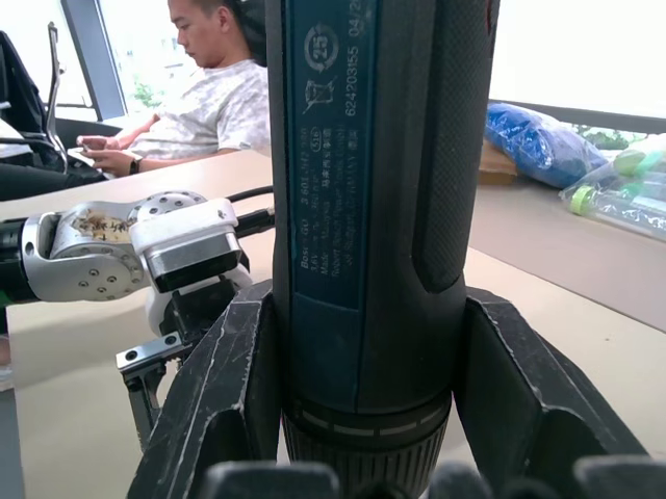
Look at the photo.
### Depth reading at the surface at <107, 324>?
(A) 318mm
(B) 583mm
A

### Depth reading at the surface at <392, 209>?
(A) 93mm
(B) 61mm
B

### Depth reading at the surface at <144, 202>?
(A) 543mm
(B) 269mm
(C) 1096mm
B

### Depth reading at the surface at <483, 259>?
(A) 405mm
(B) 1293mm
(C) 878mm
(D) 596mm
A

### Depth reading at the surface at <493, 152>?
(A) 1047mm
(B) 584mm
B

### Depth reading at the surface at <367, 194>?
(A) 224mm
(B) 429mm
(C) 61mm
(D) 116mm
C

### The surface at <602, 182> is how far from the camera?
(A) 232mm
(B) 504mm
(C) 107mm
(D) 49mm
B

